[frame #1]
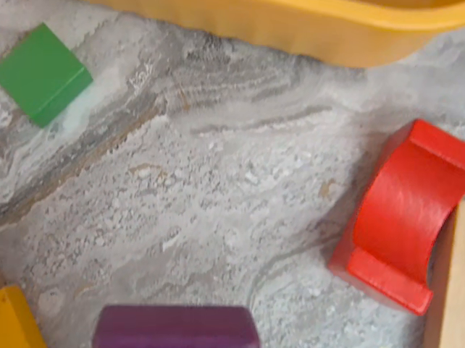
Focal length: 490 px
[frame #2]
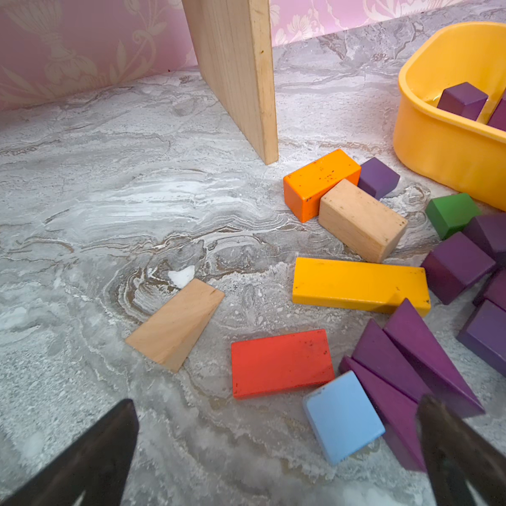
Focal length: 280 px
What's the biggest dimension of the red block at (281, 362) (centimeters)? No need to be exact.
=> 6cm
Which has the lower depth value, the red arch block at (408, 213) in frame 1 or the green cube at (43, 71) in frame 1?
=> The red arch block
